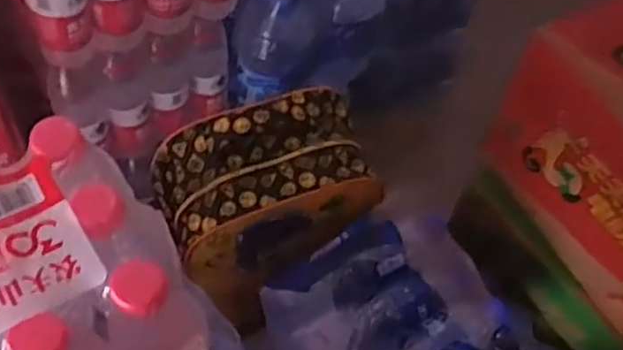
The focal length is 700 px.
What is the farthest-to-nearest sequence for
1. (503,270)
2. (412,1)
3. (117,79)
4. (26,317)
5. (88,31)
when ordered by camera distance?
(412,1) > (117,79) > (88,31) > (503,270) > (26,317)

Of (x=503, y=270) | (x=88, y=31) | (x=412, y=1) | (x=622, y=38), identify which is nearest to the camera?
(x=622, y=38)

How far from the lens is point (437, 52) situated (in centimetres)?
177.3

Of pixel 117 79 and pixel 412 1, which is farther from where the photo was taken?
pixel 412 1

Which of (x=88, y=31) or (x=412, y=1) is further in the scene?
(x=412, y=1)

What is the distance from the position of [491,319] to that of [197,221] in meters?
0.36

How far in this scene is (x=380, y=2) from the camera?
1.33 m

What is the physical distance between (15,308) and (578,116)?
56.0 centimetres

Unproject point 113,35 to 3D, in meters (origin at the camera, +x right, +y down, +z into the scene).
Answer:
(-0.316, -0.218, 1.133)

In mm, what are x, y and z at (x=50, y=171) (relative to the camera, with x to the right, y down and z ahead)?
(-162, -1, 432)

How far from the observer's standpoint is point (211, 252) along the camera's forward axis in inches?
33.06

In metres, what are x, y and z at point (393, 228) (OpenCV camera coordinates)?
(0.094, 0.062, 0.795)

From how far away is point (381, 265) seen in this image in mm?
787

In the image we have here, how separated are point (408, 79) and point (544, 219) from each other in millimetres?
1036

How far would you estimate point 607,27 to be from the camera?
71.2 centimetres

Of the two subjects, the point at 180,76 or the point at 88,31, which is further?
the point at 180,76

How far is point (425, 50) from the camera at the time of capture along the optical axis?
1.75 meters

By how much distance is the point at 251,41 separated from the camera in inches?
53.29

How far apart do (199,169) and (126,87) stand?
1.593 ft

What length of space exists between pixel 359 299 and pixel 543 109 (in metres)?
0.28

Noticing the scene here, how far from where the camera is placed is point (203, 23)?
125.5 cm

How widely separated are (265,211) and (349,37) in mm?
629

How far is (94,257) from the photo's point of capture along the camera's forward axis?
1.311 ft
